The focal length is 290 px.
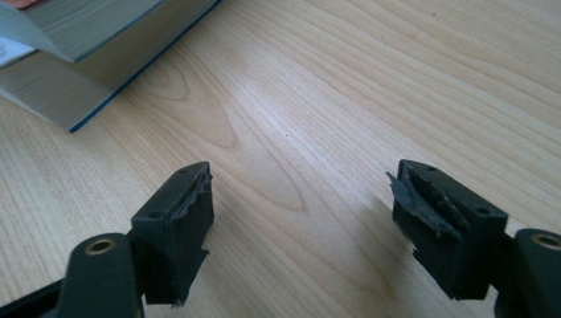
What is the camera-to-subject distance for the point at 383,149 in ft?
0.395

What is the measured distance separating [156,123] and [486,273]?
125mm

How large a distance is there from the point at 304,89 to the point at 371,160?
0.047 metres

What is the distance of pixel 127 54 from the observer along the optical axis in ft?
0.434

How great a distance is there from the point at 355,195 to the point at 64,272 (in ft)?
0.343

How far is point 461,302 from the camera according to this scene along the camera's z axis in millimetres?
79

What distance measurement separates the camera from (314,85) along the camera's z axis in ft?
0.455

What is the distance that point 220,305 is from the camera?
0.091m

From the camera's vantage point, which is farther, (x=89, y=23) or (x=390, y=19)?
(x=390, y=19)

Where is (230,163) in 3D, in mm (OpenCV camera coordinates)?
(-20, 2, 117)

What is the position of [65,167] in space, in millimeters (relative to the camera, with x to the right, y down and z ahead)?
(-87, 4, 116)

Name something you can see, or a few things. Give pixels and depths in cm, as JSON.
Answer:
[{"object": "flat book", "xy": [80, 47], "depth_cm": 10.2}]

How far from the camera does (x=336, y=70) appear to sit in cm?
14.4

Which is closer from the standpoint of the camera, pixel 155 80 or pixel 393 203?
pixel 393 203

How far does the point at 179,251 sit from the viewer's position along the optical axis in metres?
0.064

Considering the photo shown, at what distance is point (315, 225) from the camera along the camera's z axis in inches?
4.09

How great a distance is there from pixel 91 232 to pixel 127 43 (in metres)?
0.083

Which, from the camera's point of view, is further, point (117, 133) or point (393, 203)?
point (117, 133)
